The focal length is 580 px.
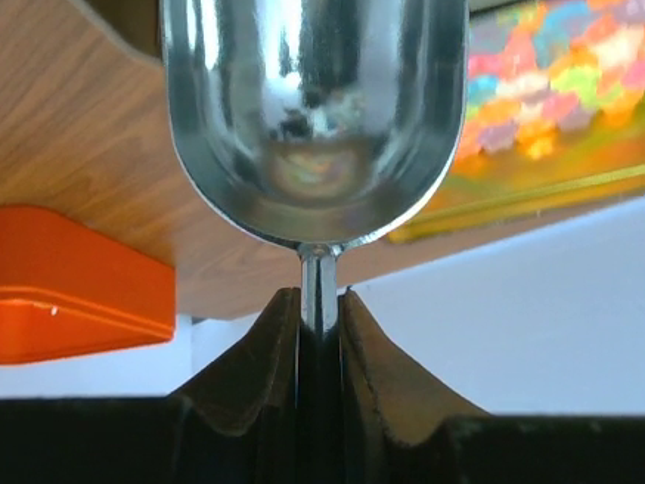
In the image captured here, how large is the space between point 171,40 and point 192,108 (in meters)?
0.01

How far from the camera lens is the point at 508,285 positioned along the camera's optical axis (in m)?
0.51

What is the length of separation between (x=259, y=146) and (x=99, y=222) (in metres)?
0.31

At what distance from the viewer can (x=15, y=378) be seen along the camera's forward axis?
0.56m

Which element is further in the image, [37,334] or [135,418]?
[37,334]

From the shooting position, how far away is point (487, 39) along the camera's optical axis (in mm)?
216

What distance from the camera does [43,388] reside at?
583mm

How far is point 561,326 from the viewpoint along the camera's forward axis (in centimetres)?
47.1

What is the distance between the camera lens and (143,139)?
11.43 inches

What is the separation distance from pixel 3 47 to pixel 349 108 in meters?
0.17

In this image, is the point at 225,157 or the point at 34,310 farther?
the point at 34,310

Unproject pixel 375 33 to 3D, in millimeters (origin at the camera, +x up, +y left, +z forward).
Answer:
(38, -10, 105)

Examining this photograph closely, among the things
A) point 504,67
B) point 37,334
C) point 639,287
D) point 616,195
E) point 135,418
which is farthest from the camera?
point 37,334

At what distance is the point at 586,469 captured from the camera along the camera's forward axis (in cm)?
3.2

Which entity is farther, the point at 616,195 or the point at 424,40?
the point at 616,195

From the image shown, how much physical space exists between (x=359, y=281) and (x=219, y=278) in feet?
0.47

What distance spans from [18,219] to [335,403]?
1.029 ft

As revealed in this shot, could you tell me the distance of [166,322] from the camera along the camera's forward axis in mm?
467

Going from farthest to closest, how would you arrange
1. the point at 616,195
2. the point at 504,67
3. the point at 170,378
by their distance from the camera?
the point at 170,378, the point at 616,195, the point at 504,67

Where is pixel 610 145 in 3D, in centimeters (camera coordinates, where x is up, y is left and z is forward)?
(5.0, -14.9, 29.6)

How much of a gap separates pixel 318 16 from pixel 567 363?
1.415ft

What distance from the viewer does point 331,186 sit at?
0.372ft

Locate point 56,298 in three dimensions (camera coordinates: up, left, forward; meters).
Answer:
(-0.034, 0.161, 0.354)
